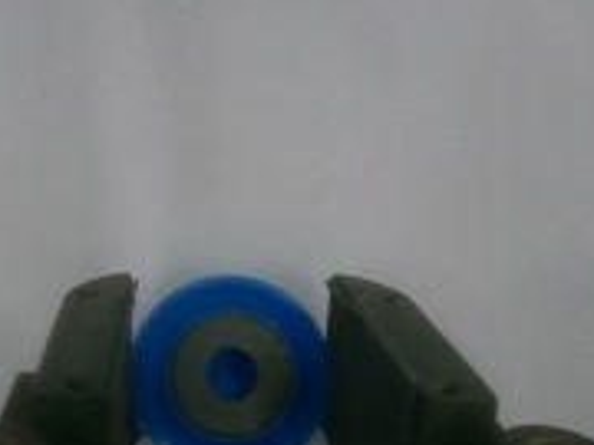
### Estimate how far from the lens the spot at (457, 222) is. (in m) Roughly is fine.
0.13 metres

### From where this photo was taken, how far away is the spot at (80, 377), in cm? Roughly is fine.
7 centimetres

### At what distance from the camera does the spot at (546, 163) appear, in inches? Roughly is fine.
5 inches

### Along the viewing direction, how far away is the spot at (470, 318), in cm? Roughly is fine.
12 centimetres

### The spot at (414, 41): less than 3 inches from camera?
No

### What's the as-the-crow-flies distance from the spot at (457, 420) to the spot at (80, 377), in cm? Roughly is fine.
4 centimetres

